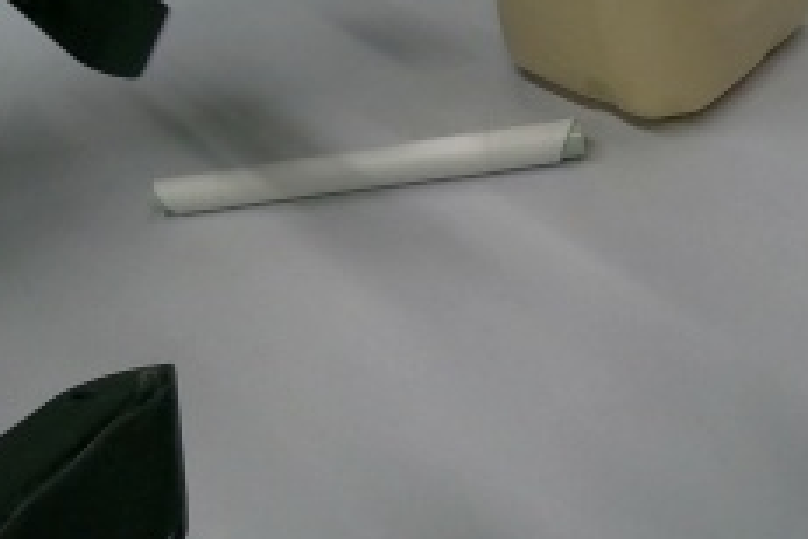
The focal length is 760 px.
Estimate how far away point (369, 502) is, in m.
0.176
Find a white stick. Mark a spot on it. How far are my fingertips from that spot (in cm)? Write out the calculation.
Where the fingertips would meet: pixel (527, 377), depth ≈ 11.2 cm
White stick: pixel (522, 148), depth ≈ 22.8 cm
Forward = object depth − fingertip depth = 22.8 − 11.2 = 11.6 cm
Right of the fingertips ≈ 0.8 cm
Down from the fingertips ≈ -6.1 cm
Total distance = √(forward² + right² + down²) = √(11.6² + 0.8² + (-6.1)²) = 13.1 cm
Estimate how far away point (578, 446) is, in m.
0.173
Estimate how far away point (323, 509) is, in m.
0.178
